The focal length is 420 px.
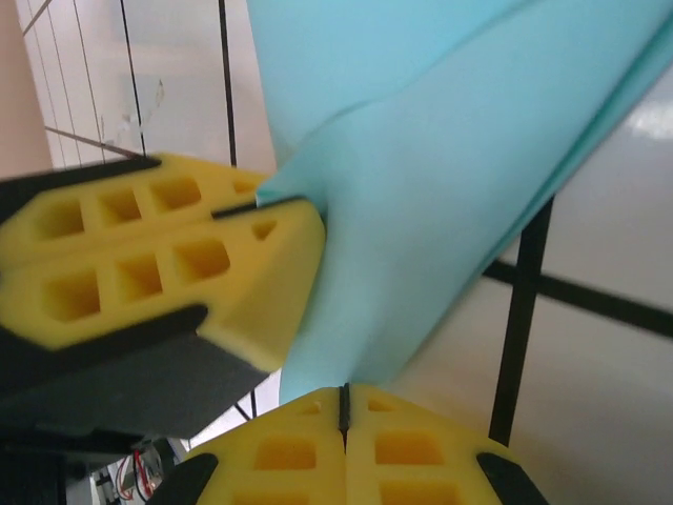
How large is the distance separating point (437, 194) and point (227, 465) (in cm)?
5.6

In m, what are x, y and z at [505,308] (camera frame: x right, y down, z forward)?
(0.029, 0.009, 0.070)

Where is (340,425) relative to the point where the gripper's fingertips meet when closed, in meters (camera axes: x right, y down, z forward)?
(-0.001, -0.005, -0.022)

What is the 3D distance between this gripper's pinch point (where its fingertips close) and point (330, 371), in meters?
0.01

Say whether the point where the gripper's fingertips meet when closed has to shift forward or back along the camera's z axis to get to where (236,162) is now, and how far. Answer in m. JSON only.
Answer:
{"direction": "forward", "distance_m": 0.041}

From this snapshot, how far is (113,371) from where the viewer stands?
70mm

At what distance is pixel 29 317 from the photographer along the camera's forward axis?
7.1cm

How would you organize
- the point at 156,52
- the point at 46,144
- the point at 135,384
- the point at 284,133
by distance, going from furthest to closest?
the point at 46,144, the point at 156,52, the point at 284,133, the point at 135,384

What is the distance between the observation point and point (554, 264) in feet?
0.20

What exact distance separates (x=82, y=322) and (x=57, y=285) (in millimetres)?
11

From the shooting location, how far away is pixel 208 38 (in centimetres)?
13.0

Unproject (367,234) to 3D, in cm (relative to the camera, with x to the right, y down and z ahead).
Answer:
(0.7, -0.5, 8.9)

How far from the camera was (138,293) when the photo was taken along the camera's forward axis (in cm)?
8.2

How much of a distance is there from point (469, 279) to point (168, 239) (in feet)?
0.19

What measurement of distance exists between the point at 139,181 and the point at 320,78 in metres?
0.05

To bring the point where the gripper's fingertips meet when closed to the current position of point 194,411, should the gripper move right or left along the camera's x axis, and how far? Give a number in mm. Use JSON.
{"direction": "left", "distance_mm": 35}

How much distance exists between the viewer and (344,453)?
0.209 ft

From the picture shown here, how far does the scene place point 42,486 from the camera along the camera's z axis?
89 mm

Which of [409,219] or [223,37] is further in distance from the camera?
[223,37]

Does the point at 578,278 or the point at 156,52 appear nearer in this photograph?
the point at 578,278

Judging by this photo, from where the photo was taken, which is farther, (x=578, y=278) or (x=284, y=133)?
(x=284, y=133)

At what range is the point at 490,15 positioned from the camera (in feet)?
0.20

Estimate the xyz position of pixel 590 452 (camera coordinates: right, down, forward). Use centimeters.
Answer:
(4.0, 3.0, 6.4)

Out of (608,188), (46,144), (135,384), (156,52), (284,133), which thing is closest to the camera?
(608,188)

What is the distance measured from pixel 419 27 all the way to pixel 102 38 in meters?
0.22

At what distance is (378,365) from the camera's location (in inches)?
3.77

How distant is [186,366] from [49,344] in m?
0.02
